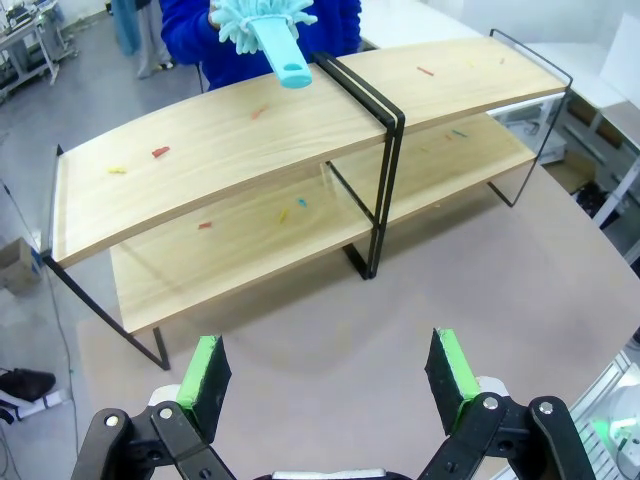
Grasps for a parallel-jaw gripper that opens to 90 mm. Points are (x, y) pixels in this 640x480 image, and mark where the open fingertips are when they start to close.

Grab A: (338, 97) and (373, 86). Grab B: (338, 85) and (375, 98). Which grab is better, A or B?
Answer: A

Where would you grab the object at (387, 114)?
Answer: [[333, 97], [375, 83]]

